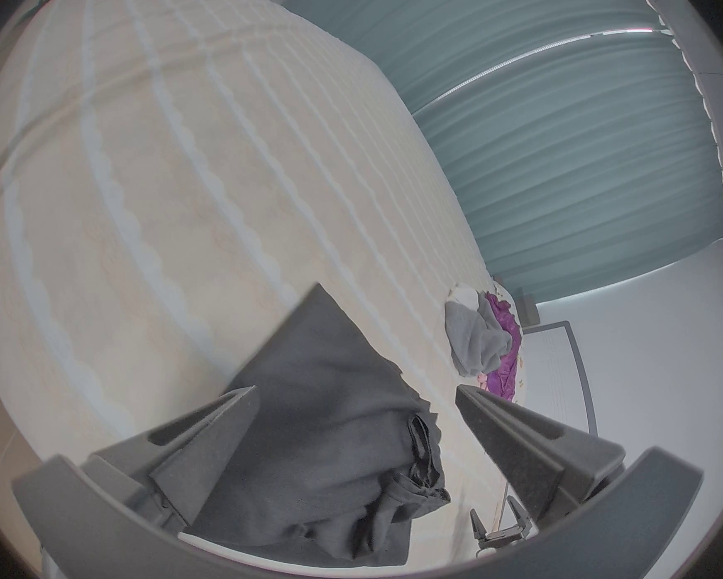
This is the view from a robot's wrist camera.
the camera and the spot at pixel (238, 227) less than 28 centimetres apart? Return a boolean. True
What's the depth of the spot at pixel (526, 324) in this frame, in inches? 52.5
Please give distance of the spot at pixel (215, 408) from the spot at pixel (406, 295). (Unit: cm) 30.0
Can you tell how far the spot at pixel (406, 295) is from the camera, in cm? 33.5
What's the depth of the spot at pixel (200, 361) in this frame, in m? 0.114
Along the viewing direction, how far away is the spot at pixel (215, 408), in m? 0.064
